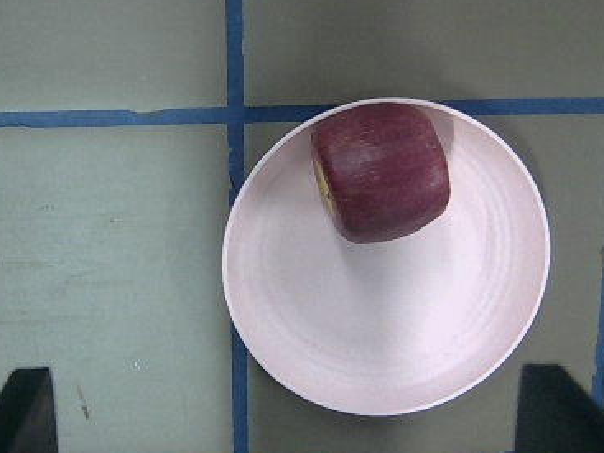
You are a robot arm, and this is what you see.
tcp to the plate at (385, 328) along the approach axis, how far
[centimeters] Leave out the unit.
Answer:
32
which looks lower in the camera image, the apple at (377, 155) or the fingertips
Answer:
the fingertips
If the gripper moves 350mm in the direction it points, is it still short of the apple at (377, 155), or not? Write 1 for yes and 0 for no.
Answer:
0
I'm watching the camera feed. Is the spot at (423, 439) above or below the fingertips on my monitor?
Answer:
below
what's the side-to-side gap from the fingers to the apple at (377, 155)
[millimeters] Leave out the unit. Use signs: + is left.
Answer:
-60
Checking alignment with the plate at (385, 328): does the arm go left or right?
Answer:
right
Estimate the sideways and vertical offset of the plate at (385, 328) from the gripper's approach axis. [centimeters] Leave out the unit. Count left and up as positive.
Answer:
(-8, -11)
